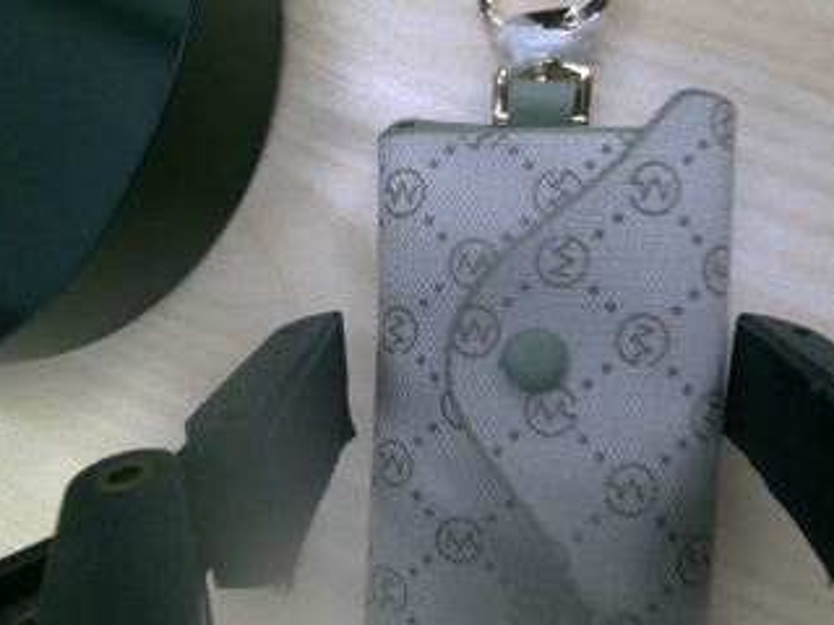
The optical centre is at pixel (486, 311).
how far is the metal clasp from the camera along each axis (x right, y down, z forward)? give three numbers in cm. (1.0, -5.3, 10.6)
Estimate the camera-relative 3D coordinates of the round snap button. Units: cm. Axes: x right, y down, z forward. (0.8, 0.7, 9.0)
